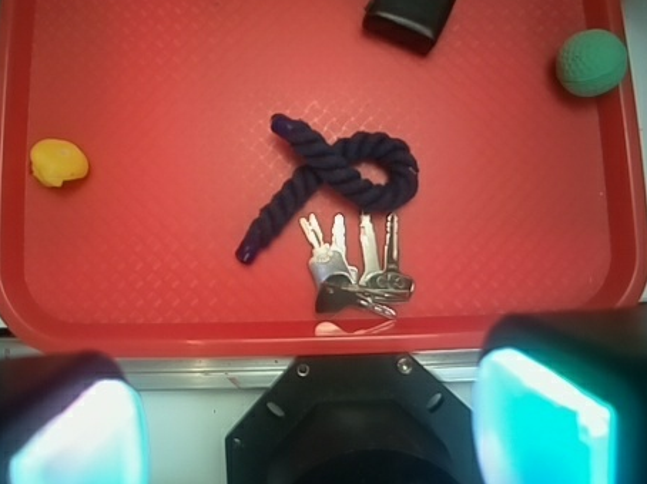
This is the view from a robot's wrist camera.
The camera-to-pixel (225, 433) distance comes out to 0.290 metres.
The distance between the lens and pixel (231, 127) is 0.295 metres.
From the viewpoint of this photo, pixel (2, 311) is 0.277 metres away.
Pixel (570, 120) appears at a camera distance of 0.305 metres.
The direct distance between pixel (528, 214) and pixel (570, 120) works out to 0.071 metres.
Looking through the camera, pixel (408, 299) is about 0.297 metres away.
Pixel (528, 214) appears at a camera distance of 0.301 metres.
